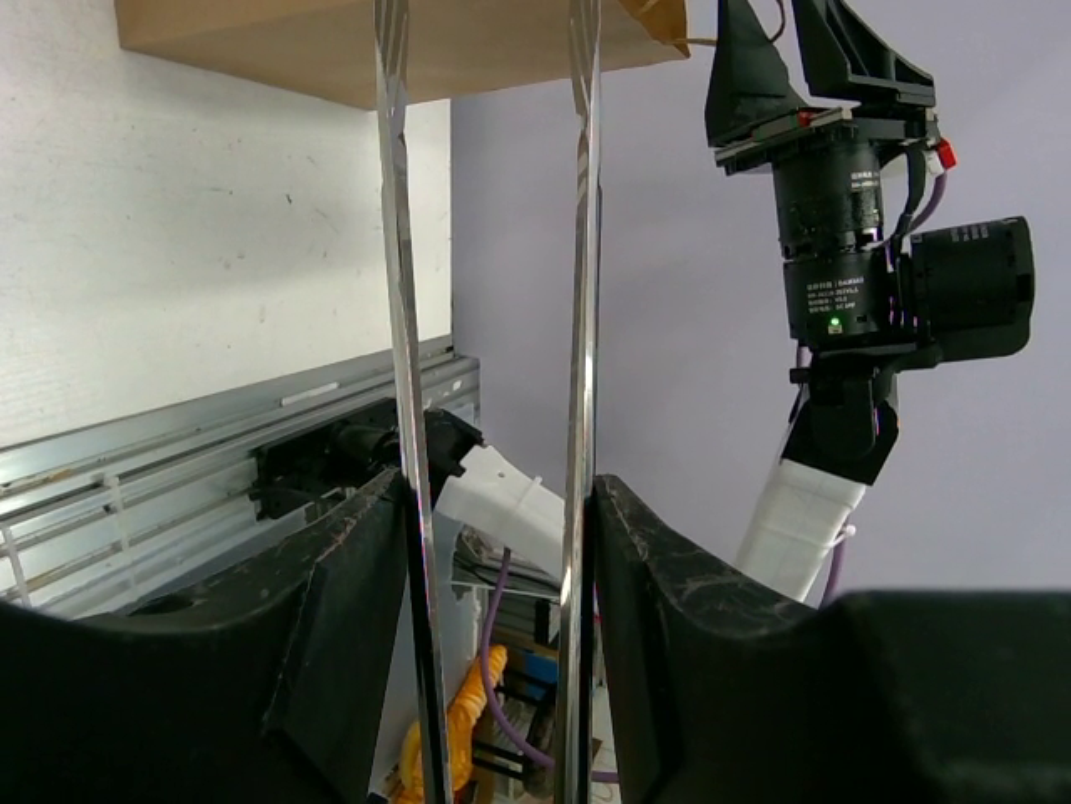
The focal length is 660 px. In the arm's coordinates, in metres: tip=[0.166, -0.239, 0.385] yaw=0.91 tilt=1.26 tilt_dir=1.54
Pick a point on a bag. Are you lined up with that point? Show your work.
Bag: at (303, 46)
Going straight down, the gripper lands: left of the image
Gap right in the image ≈ 0.257 m
Gap up in the image ≈ 0.163 m
Image right, in the arm's axes = (cos(yaw), sin(yaw)) = (cos(0.91), sin(0.91)) = (0.614, 0.790)
Image up, in the arm's axes = (-sin(yaw), cos(yaw)) = (-0.790, 0.614)
Move = gap right * image right + gap up * image up = 0.257 * (0.614, 0.790) + 0.163 * (-0.790, 0.614) = (0.029, 0.303) m
Goal = tip + move = (0.166, -0.239) + (0.029, 0.303) = (0.195, 0.064) m
Distance to move = sqrt(0.029^2 + 0.303^2) = 0.304 m
Lined up (within 0.02 m)? 0.304 >= 0.02, so no
